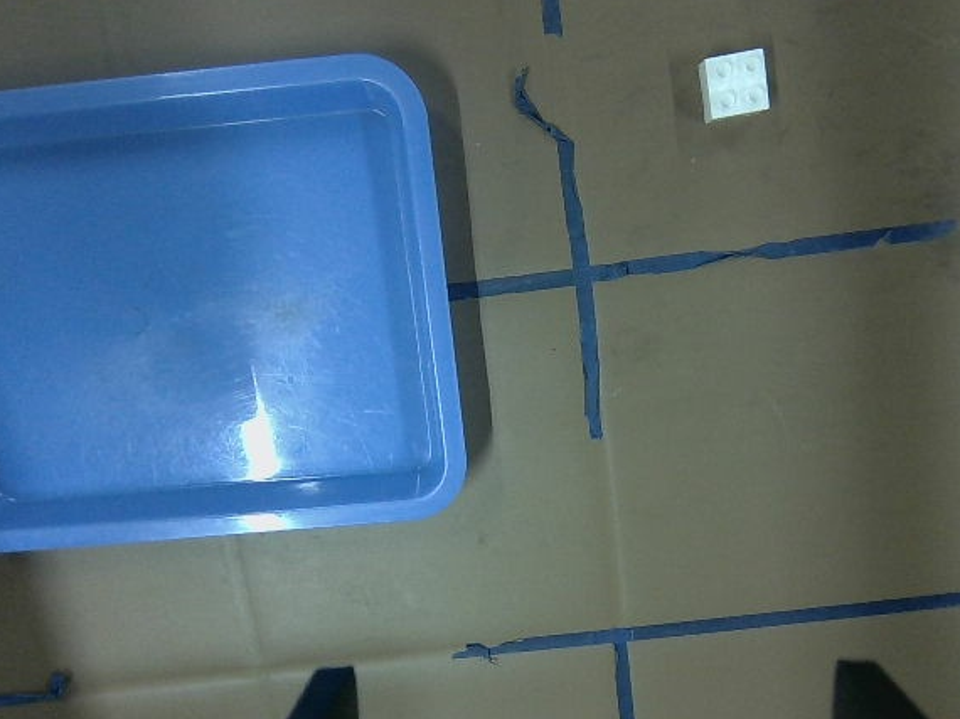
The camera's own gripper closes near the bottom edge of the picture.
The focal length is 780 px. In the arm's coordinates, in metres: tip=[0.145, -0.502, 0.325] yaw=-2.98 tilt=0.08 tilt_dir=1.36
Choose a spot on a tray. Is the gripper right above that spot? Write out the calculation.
Tray: pixel (223, 357)
Spot straight below the gripper: (568, 403)
Offset right in the picture ≈ -0.214 m
Offset up in the picture ≈ 0.033 m
Picture right, in the arm's axes = (cos(yaw), sin(yaw)) = (cos(-2.98), sin(-2.98)) = (-0.987, -0.161)
Picture up, in the arm's axes = (-sin(yaw), cos(yaw)) = (0.161, -0.987)
Move = offset right × picture right + offset up × picture up = -0.214 × (-0.987, -0.161) + 0.033 × (0.161, -0.987) = (0.217, 0.002) m
Target = tip + move = (0.145, -0.502) + (0.217, 0.002) = (0.362, -0.500) m
Length of the move = √(0.217² + 0.002²) = 0.217 m
Lined up (within 0.02 m)? 0.217 ≥ 0.02, so no
